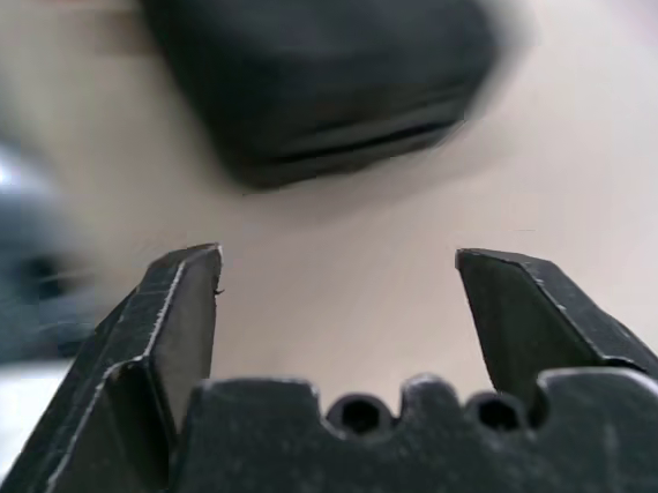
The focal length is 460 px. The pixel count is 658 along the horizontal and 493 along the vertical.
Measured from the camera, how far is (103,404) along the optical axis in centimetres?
5.5

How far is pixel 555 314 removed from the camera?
6.9 centimetres

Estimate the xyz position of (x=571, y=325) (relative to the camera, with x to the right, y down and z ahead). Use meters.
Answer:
(0.034, 0.011, 0.066)

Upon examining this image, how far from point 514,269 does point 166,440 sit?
62 mm

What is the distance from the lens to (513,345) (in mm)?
80

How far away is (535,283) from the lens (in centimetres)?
7.5

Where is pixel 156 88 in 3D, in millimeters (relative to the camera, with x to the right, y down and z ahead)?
(-80, -74, 210)

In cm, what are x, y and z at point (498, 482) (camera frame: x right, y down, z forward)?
(1.8, 2.5, 4.9)

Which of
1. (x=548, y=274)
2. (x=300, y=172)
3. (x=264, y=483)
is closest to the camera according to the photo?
(x=264, y=483)

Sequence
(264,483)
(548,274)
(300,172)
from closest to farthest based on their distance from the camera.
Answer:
(264,483) → (548,274) → (300,172)

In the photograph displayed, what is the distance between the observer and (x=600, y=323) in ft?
0.218

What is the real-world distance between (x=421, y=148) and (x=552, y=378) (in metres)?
0.189

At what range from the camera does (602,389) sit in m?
0.057

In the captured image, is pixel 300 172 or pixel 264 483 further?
pixel 300 172

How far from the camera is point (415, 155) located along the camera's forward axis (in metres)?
0.230

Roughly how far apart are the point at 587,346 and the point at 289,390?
0.040 meters

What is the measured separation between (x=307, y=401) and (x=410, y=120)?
181 millimetres

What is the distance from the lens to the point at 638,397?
0.057 meters

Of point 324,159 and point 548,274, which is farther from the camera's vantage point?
point 324,159

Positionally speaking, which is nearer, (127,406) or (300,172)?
(127,406)

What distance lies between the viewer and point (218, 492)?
1.84 inches

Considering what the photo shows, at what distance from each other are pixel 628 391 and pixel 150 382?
2.36 inches
